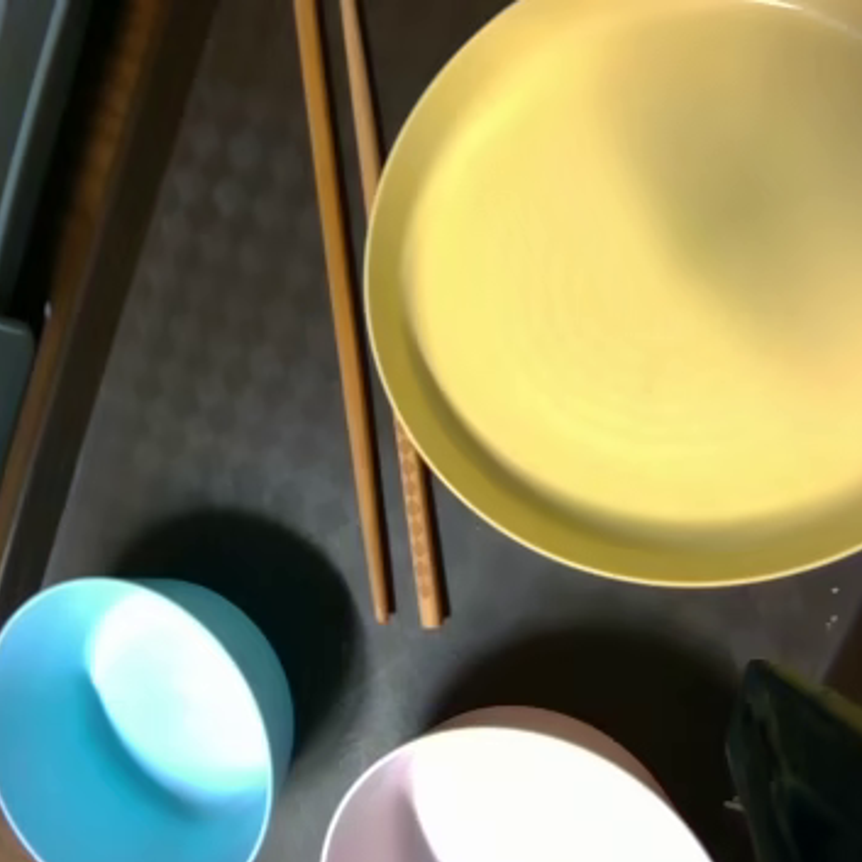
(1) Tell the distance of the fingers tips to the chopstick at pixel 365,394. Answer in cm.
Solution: 18.9 cm
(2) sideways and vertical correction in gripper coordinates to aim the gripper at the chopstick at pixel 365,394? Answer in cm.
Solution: right: 1.0 cm; down: 3.0 cm
